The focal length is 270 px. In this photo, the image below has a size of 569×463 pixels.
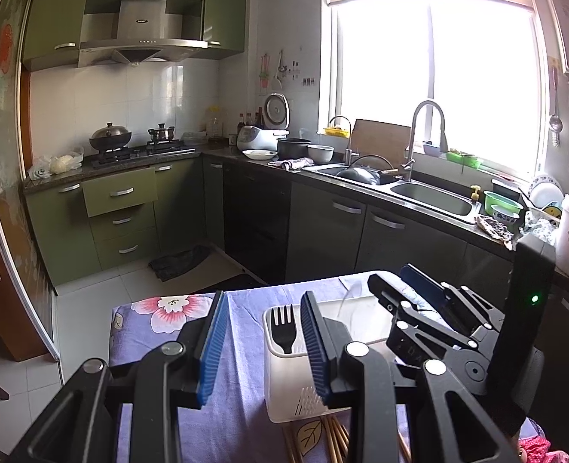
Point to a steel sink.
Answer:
(429,200)

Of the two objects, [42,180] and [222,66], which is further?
[222,66]

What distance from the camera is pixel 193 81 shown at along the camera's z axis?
79.07 inches

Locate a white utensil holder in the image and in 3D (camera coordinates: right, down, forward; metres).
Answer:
(288, 387), at (0.006, 0.147, 0.219)

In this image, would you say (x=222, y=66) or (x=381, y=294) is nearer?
(x=381, y=294)

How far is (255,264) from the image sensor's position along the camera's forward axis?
1655 mm

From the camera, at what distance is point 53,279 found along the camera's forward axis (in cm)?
123.3

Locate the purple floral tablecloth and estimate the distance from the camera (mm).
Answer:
[240,383], 318 mm

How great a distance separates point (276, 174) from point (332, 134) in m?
0.606

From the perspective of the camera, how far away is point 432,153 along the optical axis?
1.180 meters

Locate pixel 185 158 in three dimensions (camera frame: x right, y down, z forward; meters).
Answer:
(-0.664, -0.503, 1.664)

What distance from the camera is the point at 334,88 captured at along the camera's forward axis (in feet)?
5.333

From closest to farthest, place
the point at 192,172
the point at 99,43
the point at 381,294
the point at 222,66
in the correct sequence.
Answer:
the point at 381,294 < the point at 99,43 < the point at 192,172 < the point at 222,66

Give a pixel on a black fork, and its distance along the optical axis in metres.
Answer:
(284, 329), 0.254 metres

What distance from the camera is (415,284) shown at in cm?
23.2

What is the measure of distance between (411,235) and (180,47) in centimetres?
183.0

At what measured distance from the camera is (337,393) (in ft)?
0.205

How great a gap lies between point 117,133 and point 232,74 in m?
1.154

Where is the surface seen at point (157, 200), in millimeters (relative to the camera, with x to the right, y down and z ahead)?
(-851, -213, 1622)

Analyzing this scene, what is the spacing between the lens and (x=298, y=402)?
24.1 centimetres

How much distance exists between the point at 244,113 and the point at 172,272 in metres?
1.383
